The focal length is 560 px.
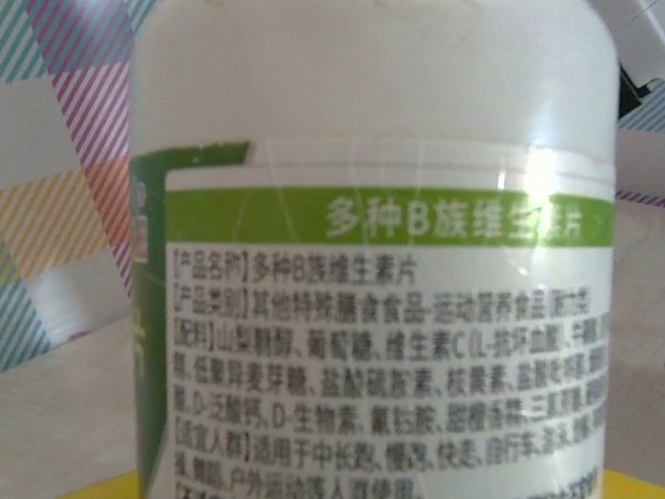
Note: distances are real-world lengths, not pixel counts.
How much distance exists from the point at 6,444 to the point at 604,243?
1.702 feet

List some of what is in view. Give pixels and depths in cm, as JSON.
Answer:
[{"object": "green-capped bottle", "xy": [371, 282], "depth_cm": 4.5}]

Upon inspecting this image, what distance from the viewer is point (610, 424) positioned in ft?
1.219

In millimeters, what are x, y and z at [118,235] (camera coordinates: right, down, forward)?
(-227, -15, 605)

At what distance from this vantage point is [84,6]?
0.540 meters

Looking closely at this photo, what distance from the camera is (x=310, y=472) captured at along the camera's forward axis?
45 millimetres

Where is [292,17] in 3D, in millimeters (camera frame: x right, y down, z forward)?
(-3, -19, 47)

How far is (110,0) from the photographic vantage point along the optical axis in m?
0.552

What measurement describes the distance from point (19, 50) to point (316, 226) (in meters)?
0.573

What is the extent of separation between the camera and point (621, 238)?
2.027ft

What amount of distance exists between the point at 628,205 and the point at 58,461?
2.235 feet

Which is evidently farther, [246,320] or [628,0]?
[628,0]

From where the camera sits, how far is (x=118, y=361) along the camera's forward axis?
541 millimetres

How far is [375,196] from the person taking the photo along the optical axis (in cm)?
4.5

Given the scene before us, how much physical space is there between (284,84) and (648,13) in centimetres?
20.9

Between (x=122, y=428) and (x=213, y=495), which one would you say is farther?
(x=122, y=428)

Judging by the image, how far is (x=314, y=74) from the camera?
4.7cm

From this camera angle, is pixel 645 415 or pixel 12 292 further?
pixel 12 292
